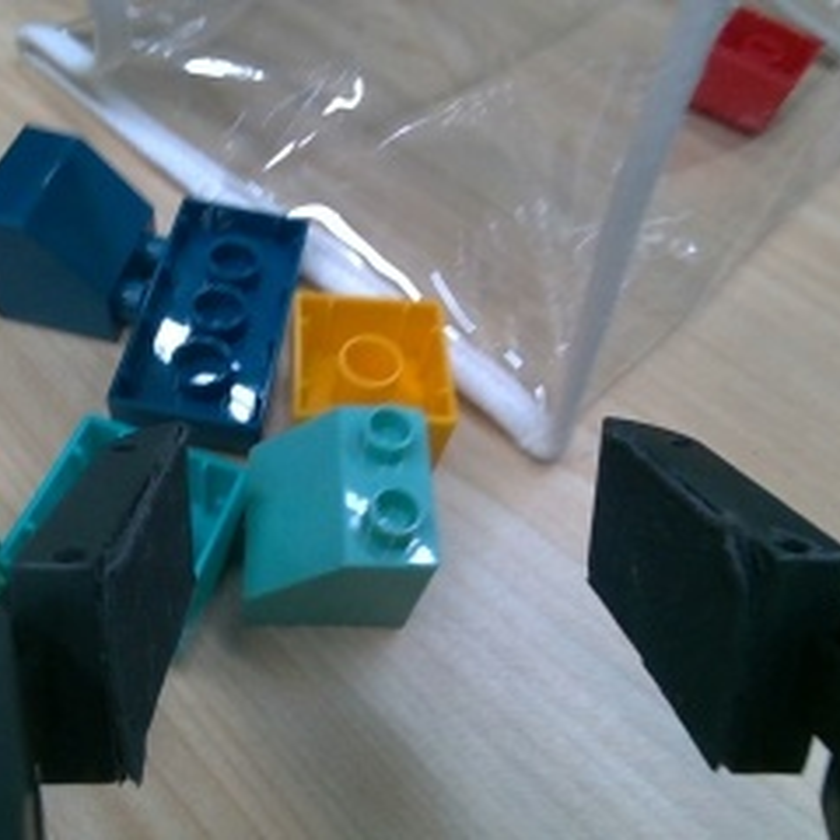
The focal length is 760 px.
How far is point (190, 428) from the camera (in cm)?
15.6
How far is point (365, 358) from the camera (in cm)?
15.7
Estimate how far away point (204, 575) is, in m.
0.14
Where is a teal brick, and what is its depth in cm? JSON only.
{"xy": [341, 516], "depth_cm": 12.7}
